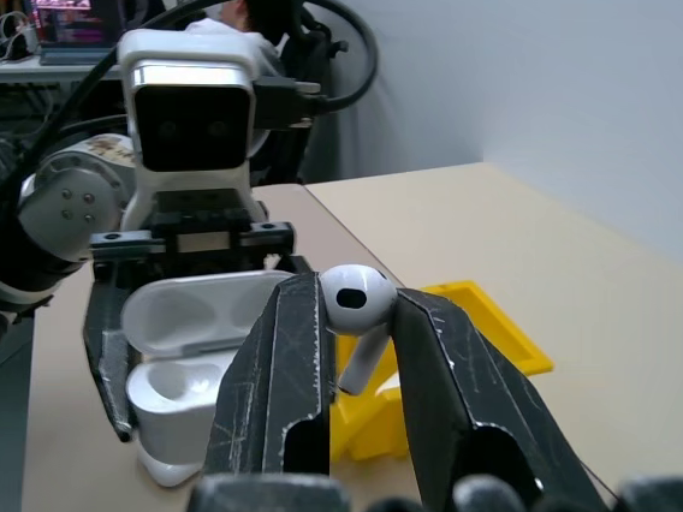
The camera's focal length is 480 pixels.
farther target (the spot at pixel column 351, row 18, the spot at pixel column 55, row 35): The spot at pixel column 55, row 35
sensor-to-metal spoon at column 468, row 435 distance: No metal spoon visible
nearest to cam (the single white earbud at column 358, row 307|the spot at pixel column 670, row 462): The single white earbud at column 358, row 307
